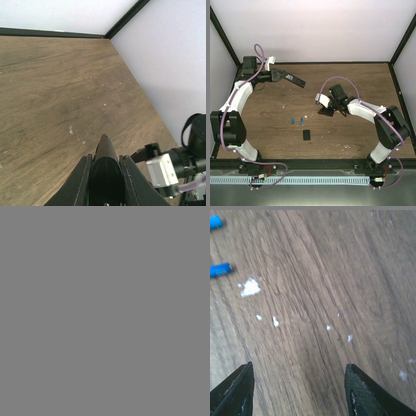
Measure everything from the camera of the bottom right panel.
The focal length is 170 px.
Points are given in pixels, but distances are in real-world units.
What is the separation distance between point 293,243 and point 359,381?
0.164 metres

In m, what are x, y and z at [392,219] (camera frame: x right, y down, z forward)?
(0.099, -0.117, 0.221)

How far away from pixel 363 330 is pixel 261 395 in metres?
0.115

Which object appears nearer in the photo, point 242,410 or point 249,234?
point 242,410

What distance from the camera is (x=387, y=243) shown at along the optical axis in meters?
0.211

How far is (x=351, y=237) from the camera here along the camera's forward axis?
206 millimetres

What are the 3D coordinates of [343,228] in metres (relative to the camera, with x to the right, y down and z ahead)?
(0.036, -0.100, 0.207)

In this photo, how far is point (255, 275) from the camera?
0.581ft

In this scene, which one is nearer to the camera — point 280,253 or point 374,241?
point 280,253

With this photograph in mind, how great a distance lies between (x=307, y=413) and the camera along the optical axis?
0.154 metres

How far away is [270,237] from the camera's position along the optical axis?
0.190 metres

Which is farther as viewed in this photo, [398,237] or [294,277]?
[398,237]

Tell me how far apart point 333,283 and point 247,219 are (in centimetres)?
12.1

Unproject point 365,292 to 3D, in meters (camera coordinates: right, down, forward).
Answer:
(0.056, -0.022, 0.191)

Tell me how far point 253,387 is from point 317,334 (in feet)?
0.292

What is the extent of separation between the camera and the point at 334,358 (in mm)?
169

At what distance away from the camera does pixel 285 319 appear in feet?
0.561

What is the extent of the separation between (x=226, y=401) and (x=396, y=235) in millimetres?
241

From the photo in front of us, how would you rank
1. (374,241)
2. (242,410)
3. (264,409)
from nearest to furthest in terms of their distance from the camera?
(242,410) → (264,409) → (374,241)

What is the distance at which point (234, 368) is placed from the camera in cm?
15.3

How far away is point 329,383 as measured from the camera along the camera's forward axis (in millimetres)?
163

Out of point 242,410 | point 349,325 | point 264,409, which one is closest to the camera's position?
point 242,410

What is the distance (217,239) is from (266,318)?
10.3 centimetres
